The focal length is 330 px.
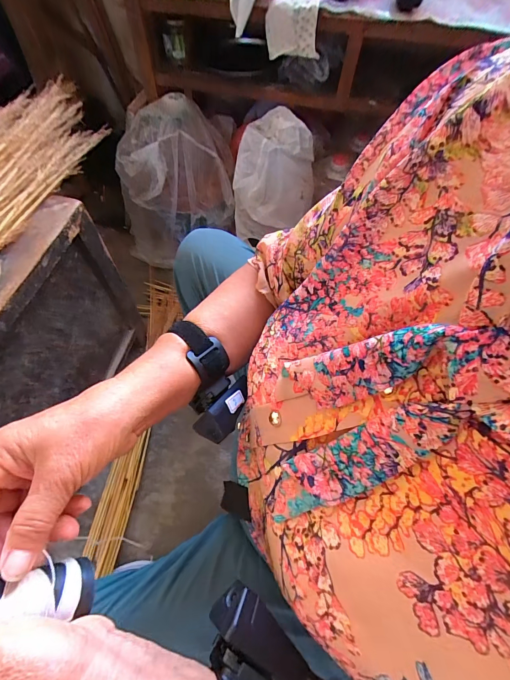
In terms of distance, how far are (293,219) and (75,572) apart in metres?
0.902

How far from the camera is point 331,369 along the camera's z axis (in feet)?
0.700

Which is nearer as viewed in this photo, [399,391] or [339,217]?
[399,391]

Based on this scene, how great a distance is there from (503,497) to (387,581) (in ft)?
0.257

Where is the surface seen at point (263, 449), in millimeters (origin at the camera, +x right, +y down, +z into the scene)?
(7, 90, 268)

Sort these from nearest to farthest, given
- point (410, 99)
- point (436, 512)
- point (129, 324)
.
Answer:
point (436, 512)
point (410, 99)
point (129, 324)

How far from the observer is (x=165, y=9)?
0.724m

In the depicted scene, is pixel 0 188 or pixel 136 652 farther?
pixel 0 188

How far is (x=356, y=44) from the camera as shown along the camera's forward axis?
759 mm

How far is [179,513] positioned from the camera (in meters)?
0.785

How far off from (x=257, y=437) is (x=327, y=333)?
0.112 m

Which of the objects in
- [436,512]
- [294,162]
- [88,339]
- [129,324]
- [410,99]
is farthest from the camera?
[129,324]

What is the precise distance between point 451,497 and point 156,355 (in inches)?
8.53

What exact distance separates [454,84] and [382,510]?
250 millimetres

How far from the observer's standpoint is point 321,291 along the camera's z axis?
0.834 feet

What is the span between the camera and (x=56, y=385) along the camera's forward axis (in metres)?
0.649

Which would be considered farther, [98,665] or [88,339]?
[88,339]

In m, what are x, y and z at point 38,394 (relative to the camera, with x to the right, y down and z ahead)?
(-0.399, 0.101, 0.601)

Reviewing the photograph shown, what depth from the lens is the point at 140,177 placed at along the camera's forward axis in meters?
0.843

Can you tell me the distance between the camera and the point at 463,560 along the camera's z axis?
14.7cm

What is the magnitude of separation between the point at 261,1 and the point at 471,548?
980 millimetres

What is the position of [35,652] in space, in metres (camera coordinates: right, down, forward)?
(-0.104, 0.149, 0.155)

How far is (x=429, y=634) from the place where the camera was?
0.159 m
